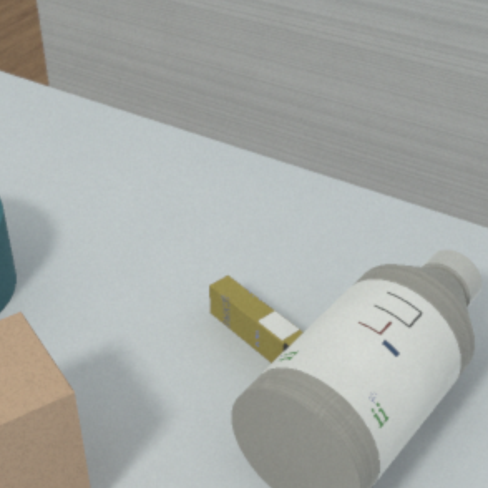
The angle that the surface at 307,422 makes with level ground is 89 deg.
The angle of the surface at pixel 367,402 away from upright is 51 deg.
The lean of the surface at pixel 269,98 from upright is 0 deg.
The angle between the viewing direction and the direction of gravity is 52 deg.
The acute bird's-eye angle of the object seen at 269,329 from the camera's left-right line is 50 deg.
